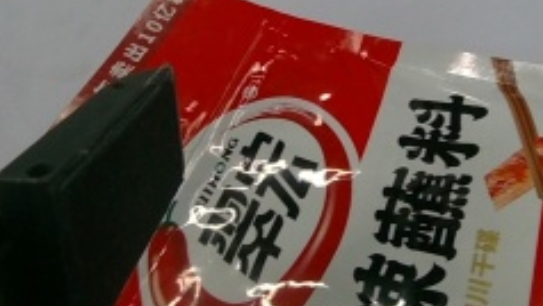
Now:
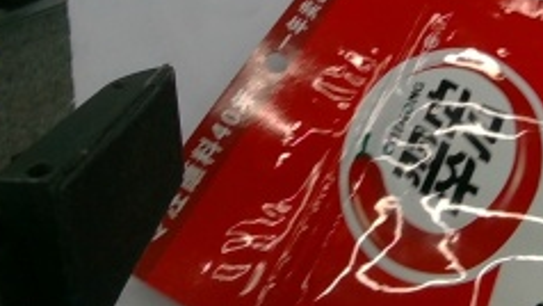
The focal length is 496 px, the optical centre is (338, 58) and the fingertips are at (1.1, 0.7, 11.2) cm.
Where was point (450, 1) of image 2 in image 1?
[274, 46]
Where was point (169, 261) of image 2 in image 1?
out of view
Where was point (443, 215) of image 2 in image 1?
[245, 282]
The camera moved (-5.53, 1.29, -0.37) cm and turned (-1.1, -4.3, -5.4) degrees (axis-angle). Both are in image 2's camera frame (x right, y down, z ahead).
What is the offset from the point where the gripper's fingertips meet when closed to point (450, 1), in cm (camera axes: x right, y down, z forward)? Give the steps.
Match in image 1: (274, 46)
Lens distortion: small
Corrected for the turn = (274, 46) rotated by (1.1, 4.3, 5.4) degrees = (313, 32)
Parallax in x = 313 - 450 = -137 px
Pixels from centre = 313 - 338 = -25 px
Depth = (focal length · move right - pixels from centre · move ahead) / parallax = (496 · (-5.53) - (-25) · (-0.37)) / (-137) = (-2742.88 - 9.25) / (-137) = -2752.13 / (-137) = 20.1 cm
Right of the camera = (x - centre x) · depth / focal length = (450 - 338) · 20.1 / 496 = 4.5 cm
Down from the camera = (y - centre y) · depth / focal length = (1 - 58) · 20.1 / 496 = -2.3 cm
Offset = (right, down, depth) - fingertips = (4.5, -2.3, 20.1) - (1.1, 0.7, 11.2) = (3.4, -3.0, 8.9) cm
Between the fingers? no
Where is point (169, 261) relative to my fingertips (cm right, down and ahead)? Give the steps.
Match in image 1: out of view, so can't triangulate
Depth by eye ≈ 14.5 cm
Right of the camera = (x - centre x) · depth / focal length = (169 - 338) · 14.5 / 496 = -4.9 cm
Down from the camera = (y - centre y) · depth / focal length = (261 - 58) · 14.5 / 496 = 5.9 cm
Offset = (right, down, depth) - fingertips = (-4.9, 5.9, 14.5) - (1.1, 0.7, 11.2) = (-6.0, 5.2, 3.3) cm
Between the fingers? no
